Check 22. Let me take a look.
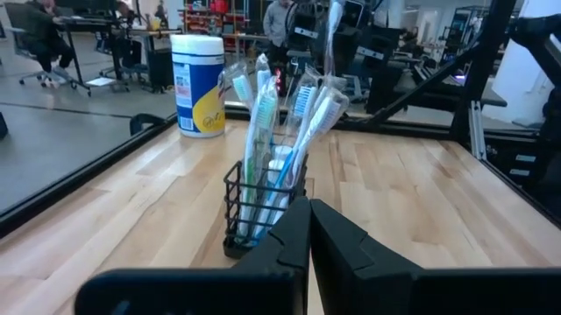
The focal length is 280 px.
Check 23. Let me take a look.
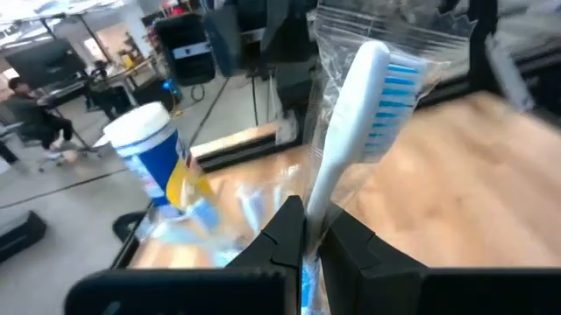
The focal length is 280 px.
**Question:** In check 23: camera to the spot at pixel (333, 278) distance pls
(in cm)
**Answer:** 7.8

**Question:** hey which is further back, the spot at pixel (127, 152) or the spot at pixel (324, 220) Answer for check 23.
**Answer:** spot at pixel (127, 152)

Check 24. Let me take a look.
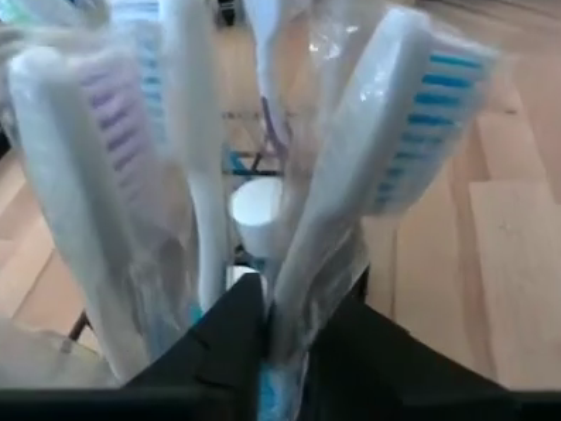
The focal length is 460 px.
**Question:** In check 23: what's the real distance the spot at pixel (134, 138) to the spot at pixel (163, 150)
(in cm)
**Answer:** 4.8

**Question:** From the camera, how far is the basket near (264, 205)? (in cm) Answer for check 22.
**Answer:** 30.2

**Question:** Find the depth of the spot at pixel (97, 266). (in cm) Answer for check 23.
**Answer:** 194.9

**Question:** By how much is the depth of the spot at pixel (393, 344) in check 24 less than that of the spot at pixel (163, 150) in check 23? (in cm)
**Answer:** 40.2

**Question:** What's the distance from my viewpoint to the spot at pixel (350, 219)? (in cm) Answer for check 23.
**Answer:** 8.6

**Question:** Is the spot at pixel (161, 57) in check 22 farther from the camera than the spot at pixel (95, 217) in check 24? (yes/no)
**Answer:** yes

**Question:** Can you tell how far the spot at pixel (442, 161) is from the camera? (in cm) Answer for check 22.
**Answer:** 61.5

